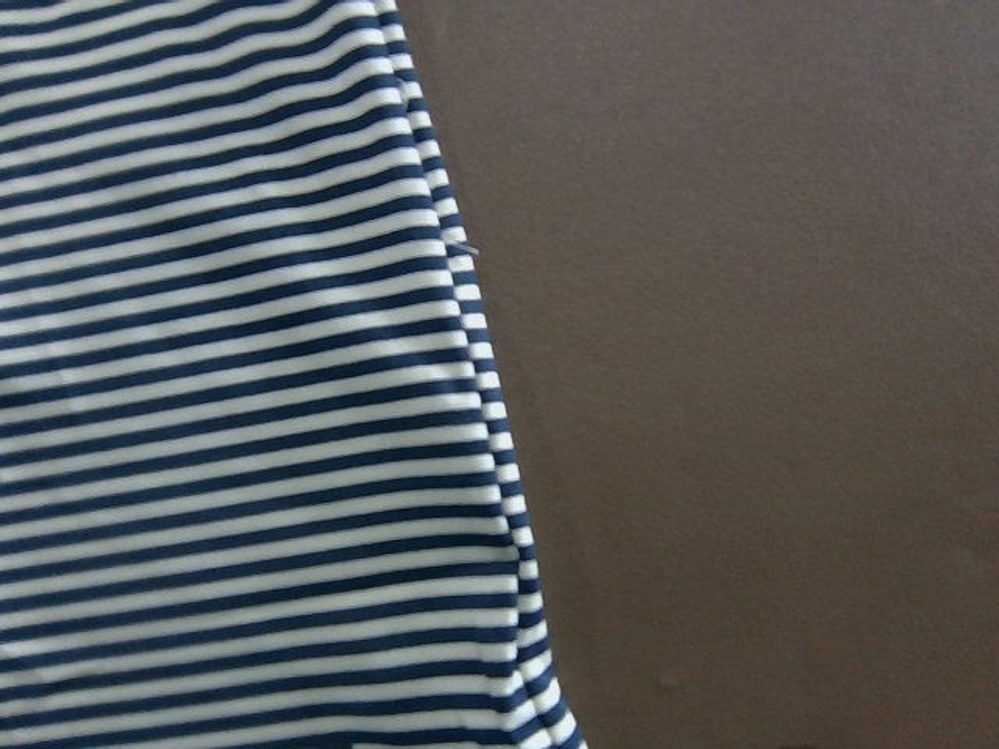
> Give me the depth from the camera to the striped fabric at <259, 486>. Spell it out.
one hundred fifty millimetres
